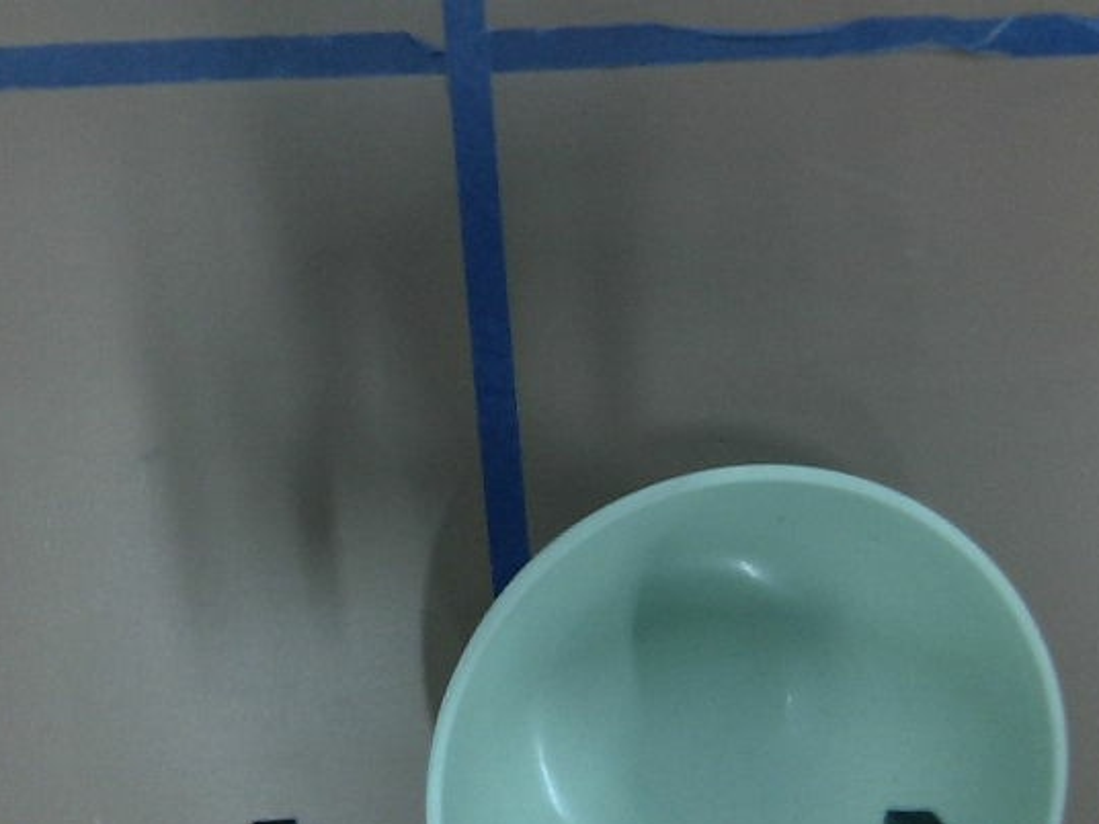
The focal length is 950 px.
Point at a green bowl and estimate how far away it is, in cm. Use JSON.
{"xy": [759, 656], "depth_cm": 23.9}
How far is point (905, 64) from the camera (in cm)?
23.4
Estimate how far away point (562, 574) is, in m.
0.206
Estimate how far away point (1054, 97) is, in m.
0.239
